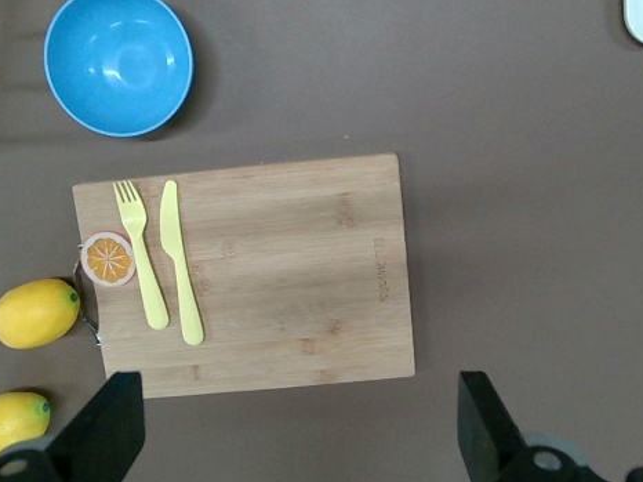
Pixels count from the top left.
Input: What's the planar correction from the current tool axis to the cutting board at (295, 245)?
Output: Left by 3.1 cm; down by 3.6 cm.
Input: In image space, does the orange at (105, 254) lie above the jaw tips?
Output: Yes.
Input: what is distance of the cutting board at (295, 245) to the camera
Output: 54.4 cm.
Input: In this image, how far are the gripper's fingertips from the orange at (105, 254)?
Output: 44.2 cm.
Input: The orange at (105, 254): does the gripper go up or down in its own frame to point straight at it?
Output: Down.
